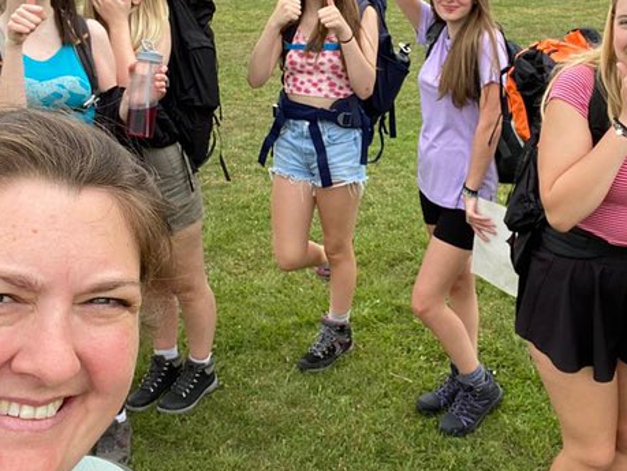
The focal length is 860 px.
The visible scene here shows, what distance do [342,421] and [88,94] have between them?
6.80ft

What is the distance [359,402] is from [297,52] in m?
1.91

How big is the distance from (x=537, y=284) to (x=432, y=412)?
182 cm

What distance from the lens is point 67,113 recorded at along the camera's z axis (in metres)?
1.70

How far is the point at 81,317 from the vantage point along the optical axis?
133cm

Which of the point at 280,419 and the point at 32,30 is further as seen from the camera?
the point at 280,419

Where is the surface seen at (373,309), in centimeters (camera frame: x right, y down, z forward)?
(40, 47, 561)

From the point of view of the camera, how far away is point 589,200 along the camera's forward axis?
101 inches

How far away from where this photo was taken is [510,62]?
3753mm

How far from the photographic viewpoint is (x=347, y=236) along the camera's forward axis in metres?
4.77

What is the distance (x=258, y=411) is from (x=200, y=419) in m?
0.30

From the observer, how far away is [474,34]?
153 inches

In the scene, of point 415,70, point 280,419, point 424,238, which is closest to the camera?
point 280,419

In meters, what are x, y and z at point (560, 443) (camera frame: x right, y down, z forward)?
(1.24, 1.03, 4.25)

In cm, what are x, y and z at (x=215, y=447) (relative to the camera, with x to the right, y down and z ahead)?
(-47, 104, 445)

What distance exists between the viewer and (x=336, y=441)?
4.43 metres

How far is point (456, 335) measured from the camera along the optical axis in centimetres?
432

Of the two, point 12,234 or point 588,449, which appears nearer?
point 12,234

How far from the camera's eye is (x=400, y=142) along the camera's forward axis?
8438 millimetres

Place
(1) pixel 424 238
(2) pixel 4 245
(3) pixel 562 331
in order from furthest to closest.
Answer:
(1) pixel 424 238 > (3) pixel 562 331 > (2) pixel 4 245

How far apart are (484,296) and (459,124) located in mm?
1950

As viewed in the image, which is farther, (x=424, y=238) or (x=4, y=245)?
(x=424, y=238)

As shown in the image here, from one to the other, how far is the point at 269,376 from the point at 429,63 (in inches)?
79.5
